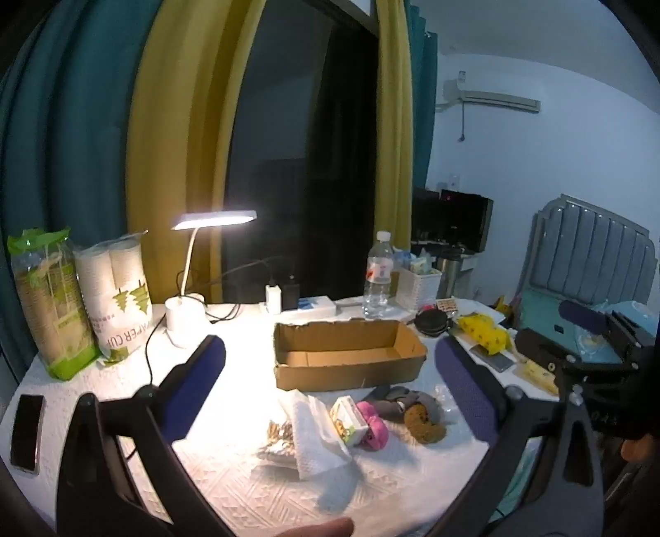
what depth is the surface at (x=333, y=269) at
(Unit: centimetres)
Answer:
137.0 centimetres
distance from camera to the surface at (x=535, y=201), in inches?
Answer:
62.7 inches
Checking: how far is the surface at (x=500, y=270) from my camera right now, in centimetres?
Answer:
192.4 centimetres
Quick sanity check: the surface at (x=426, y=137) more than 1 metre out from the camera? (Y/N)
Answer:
Y
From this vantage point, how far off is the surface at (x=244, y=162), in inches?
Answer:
33.6 inches
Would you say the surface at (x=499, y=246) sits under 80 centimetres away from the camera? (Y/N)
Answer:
N
